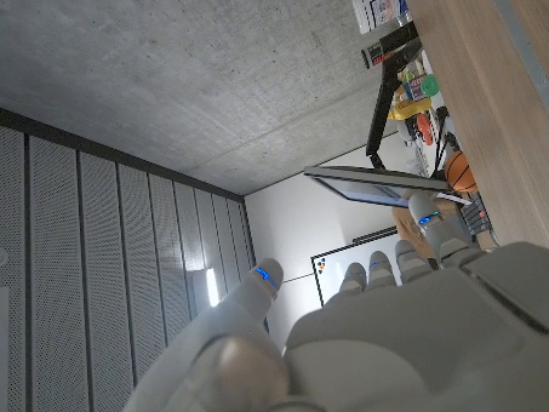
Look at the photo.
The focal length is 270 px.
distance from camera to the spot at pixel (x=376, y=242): 1.873 meters
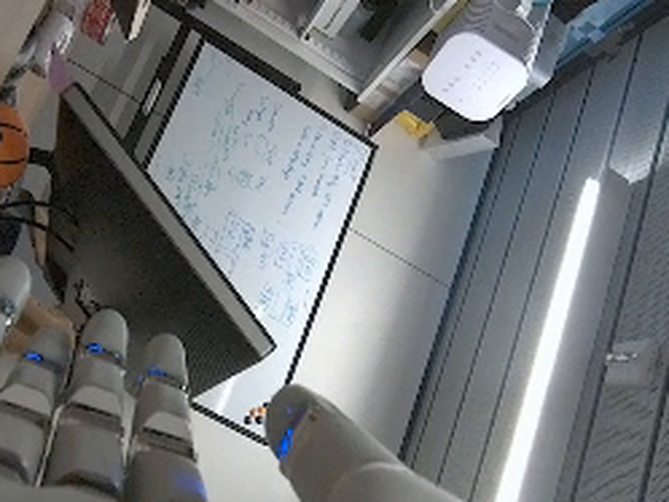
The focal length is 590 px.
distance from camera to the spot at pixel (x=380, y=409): 2.526 meters
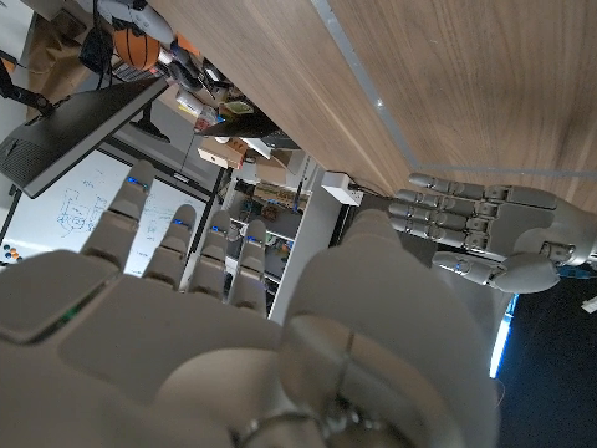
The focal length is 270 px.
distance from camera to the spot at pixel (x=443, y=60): 0.376 meters
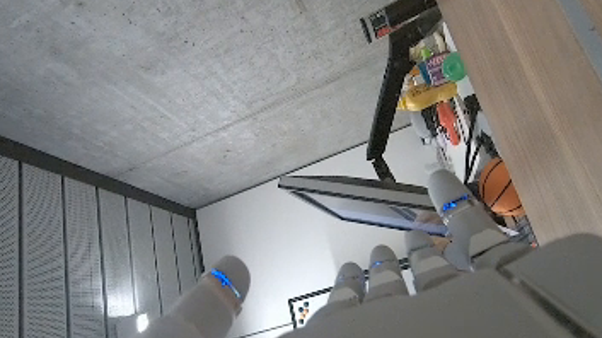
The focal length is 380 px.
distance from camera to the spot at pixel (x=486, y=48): 0.423 meters
